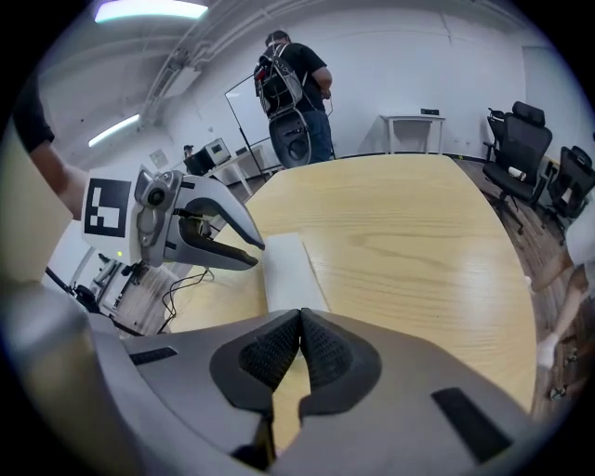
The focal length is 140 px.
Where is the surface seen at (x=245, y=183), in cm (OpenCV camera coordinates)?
(-113.5, -119.1, 275.2)

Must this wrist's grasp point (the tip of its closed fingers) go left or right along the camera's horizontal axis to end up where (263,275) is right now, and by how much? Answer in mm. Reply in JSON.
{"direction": "left", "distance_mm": 50}

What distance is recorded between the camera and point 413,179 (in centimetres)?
24.2

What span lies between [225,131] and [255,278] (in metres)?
4.11

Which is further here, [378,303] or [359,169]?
[359,169]

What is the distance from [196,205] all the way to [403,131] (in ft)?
10.65

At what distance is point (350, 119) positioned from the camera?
79.32 inches

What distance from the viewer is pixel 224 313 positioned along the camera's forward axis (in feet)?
0.61

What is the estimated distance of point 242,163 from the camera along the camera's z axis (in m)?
3.37

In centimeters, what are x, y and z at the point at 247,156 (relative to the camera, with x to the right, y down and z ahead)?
(-133.1, -213.8, 318.8)

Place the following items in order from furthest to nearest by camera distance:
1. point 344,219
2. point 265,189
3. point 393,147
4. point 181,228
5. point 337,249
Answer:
1. point 393,147
2. point 265,189
3. point 344,219
4. point 337,249
5. point 181,228

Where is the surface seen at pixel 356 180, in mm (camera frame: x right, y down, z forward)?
(134, -140, 306)

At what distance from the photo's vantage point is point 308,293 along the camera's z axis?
0.532ft

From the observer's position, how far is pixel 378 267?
15.7 centimetres

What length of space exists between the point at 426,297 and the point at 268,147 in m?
3.61

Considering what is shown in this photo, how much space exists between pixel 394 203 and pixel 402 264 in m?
0.12

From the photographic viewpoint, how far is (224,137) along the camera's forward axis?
2.85 metres

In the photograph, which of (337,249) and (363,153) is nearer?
(337,249)

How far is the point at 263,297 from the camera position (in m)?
0.19

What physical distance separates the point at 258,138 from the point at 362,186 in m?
2.65

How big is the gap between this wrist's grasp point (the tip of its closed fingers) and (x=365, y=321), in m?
0.08

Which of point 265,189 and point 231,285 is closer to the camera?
point 231,285

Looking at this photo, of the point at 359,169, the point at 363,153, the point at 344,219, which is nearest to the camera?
the point at 344,219

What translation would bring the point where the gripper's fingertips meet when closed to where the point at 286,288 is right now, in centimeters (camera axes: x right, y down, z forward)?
(-1.0, 0.9, 6.9)

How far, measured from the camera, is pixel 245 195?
2981mm

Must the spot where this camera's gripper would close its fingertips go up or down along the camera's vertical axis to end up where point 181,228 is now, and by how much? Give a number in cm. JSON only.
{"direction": "up", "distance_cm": 6.6}

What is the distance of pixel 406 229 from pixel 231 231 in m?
0.38
